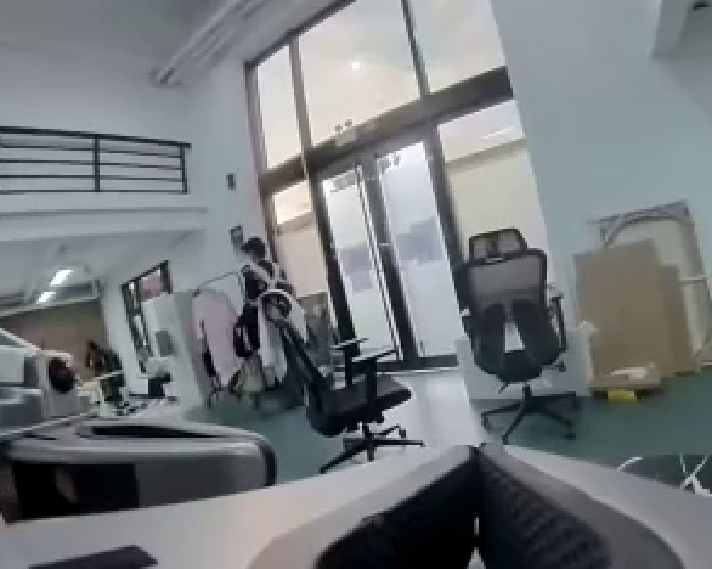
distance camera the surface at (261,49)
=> Depth: 4.60 meters.
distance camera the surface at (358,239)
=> Depth: 4.04 meters.
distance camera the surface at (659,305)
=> Depth: 2.00 meters.
